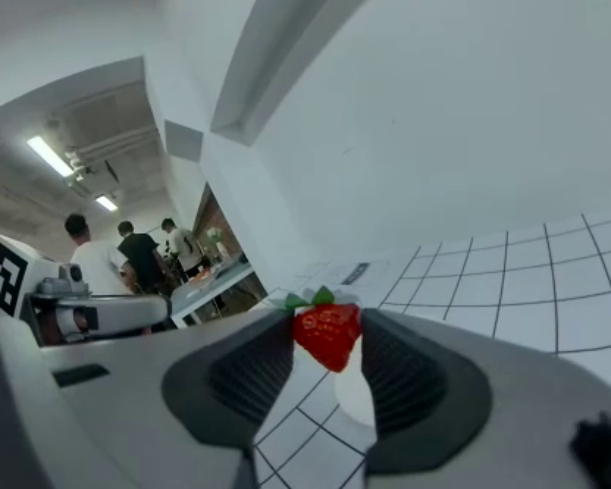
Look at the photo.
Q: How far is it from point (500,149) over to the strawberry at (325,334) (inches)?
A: 18.3 inches
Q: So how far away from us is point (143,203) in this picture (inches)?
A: 212.3 inches
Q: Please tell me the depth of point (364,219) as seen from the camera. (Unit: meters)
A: 0.705 meters
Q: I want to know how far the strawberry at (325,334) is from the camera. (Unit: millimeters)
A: 109 millimeters
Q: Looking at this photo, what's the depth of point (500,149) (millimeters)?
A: 304 millimeters
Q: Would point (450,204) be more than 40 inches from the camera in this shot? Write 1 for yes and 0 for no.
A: 0
